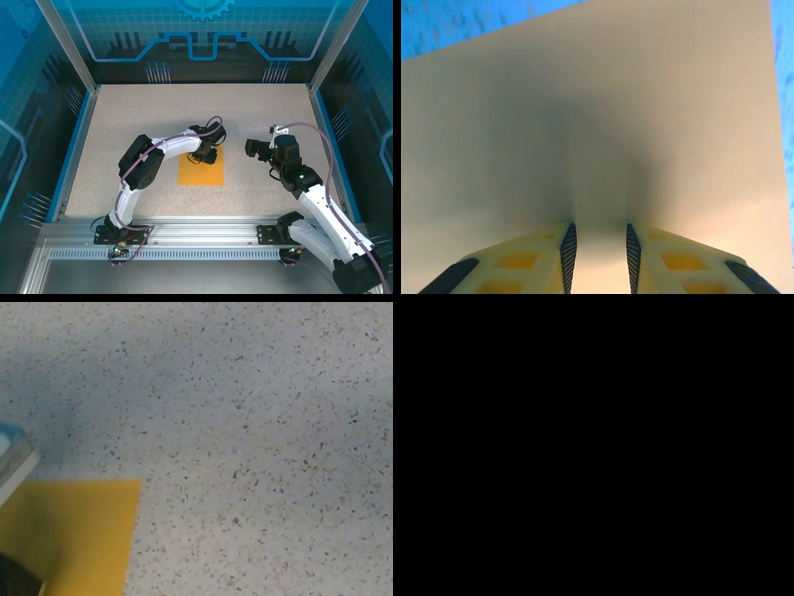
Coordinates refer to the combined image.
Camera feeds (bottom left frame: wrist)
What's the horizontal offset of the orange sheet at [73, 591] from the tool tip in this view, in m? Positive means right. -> -0.103
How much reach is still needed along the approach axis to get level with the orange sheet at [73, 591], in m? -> 0.154
